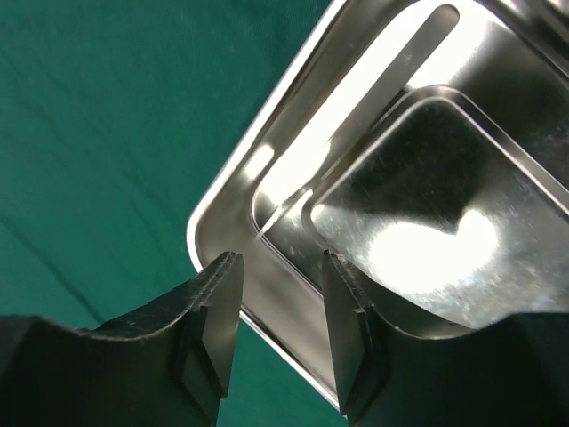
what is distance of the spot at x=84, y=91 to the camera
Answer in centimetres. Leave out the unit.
20.9
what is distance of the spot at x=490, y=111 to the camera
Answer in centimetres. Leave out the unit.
12.5
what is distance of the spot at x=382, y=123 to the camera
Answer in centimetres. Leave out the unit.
14.3
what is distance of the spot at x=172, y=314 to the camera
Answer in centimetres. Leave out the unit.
8.0
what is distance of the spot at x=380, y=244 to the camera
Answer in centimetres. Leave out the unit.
16.3
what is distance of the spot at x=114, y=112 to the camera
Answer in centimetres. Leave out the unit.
20.6
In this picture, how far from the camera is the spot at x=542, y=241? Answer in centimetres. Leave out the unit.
13.3
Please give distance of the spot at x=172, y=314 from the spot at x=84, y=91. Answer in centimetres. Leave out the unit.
18.6
